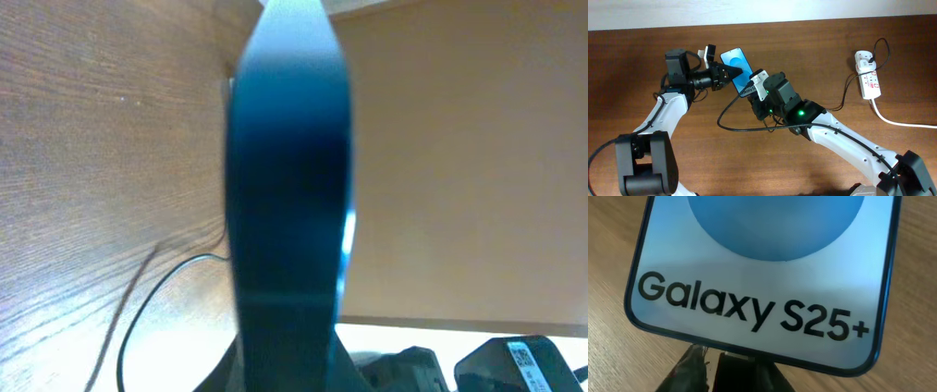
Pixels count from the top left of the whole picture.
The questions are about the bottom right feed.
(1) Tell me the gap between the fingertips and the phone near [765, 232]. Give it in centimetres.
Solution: 4.5 cm
